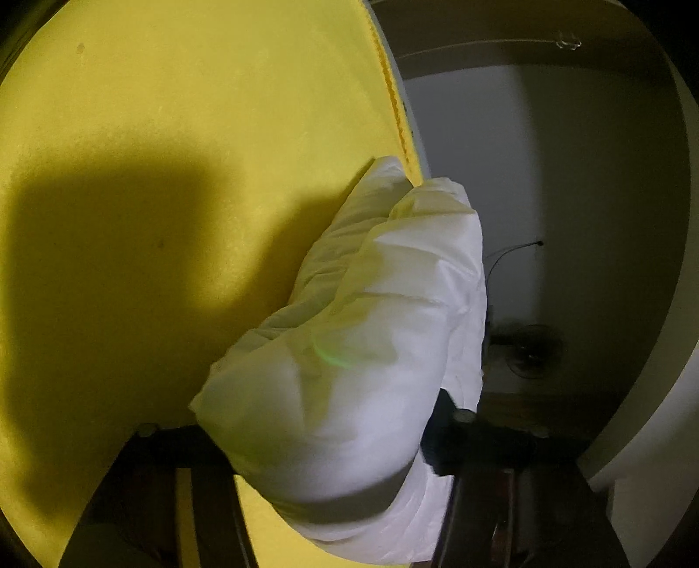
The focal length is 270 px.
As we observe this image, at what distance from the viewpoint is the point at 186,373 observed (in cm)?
10.0

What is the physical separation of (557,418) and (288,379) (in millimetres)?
2962

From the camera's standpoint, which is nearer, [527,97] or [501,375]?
[527,97]

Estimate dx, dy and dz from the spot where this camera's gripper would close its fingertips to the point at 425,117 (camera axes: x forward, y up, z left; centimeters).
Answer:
(135.6, 125.0, -53.3)

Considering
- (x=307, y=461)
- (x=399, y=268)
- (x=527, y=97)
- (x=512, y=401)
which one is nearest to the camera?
(x=307, y=461)

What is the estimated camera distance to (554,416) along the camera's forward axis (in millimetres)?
1873

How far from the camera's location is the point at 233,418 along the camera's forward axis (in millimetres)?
67

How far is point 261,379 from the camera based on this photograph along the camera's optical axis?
0.228ft

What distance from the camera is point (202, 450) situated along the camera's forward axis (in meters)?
0.07

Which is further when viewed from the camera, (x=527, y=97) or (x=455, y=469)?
(x=527, y=97)

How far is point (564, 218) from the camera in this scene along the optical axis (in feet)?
4.50

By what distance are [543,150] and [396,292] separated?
194.5 cm

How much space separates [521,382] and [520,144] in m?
2.20

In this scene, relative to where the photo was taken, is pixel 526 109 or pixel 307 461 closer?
pixel 307 461

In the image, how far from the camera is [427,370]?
0.08 metres

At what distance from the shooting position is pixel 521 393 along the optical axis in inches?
90.67

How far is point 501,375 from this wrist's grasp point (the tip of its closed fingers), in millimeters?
2800

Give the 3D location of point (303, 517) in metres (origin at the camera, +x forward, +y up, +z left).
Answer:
(0.067, -0.074, 0.015)

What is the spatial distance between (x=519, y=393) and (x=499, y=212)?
1.92 m

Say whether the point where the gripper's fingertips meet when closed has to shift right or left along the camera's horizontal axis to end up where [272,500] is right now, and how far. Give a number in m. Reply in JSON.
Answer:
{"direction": "left", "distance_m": 0.024}

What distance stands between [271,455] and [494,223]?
2029 millimetres

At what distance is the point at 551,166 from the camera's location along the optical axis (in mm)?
1245

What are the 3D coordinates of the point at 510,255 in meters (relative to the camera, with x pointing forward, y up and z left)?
(1.738, 0.305, -1.223)

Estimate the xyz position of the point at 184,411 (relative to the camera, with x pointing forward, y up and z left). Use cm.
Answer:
(9.7, -5.2, 7.3)

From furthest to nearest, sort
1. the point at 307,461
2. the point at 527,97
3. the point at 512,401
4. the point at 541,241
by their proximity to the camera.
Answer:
the point at 512,401 → the point at 541,241 → the point at 527,97 → the point at 307,461

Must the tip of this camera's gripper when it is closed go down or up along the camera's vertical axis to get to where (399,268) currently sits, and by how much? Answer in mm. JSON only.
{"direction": "up", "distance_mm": 44}

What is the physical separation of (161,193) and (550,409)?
3066 mm
